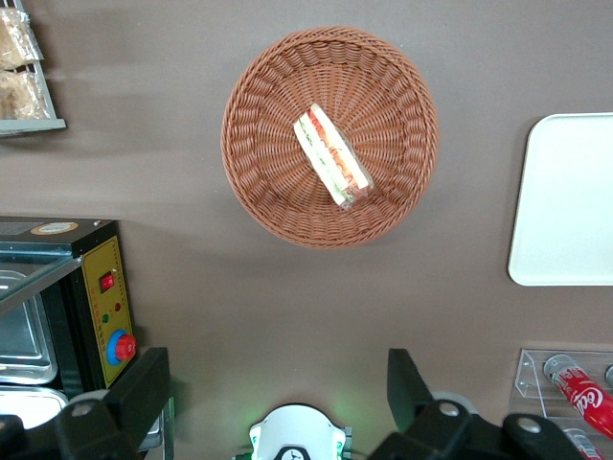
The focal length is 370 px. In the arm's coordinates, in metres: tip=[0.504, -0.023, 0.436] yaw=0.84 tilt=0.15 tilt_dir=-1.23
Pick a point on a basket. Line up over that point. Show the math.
Basket: pixel (255, 181)
Going straight down, the gripper lands at: (319, 188)
Offset right in the picture ≈ -0.094 m
Offset up in the picture ≈ 0.012 m
Picture right, in the arm's axes = (cos(yaw), sin(yaw)) = (cos(0.84), sin(0.84)) = (0.667, 0.745)
Picture up, in the arm's axes = (-sin(yaw), cos(yaw)) = (-0.745, 0.667)
Move = offset right × picture right + offset up × picture up = -0.094 × (0.667, 0.745) + 0.012 × (-0.745, 0.667) = (-0.072, -0.062) m
Target = tip + move = (0.504, -0.023) + (-0.072, -0.062) = (0.432, -0.085) m
Distance to move = √((-0.072)² + (-0.062)²) = 0.095 m
Lined up already (within 0.02 m)? 0.095 ≥ 0.02, so no
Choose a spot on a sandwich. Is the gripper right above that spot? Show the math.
Sandwich: pixel (330, 159)
Going straight down, the gripper lands at: (319, 188)
Offset right in the picture ≈ 0.018 m
Offset up in the picture ≈ 0.051 m
Picture right, in the arm's axes = (cos(yaw), sin(yaw)) = (cos(0.84), sin(0.84)) = (0.667, 0.745)
Picture up, in the arm's axes = (-sin(yaw), cos(yaw)) = (-0.745, 0.667)
Move = offset right × picture right + offset up × picture up = 0.018 × (0.667, 0.745) + 0.051 × (-0.745, 0.667) = (-0.026, 0.047) m
Target = tip + move = (0.504, -0.023) + (-0.026, 0.047) = (0.478, 0.024) m
Distance to move = √((-0.026)² + 0.047²) = 0.054 m
Lined up (within 0.02 m)? 0.054 ≥ 0.02, so no
